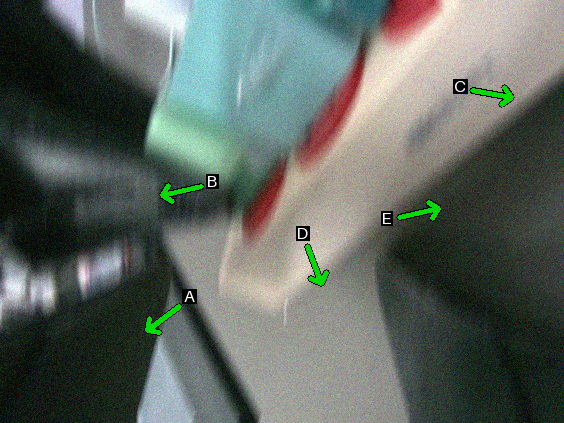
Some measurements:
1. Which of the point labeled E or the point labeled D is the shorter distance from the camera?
point labeled E
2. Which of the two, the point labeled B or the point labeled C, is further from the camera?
point labeled B
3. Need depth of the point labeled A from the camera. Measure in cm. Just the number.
12
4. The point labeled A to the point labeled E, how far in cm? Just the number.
11
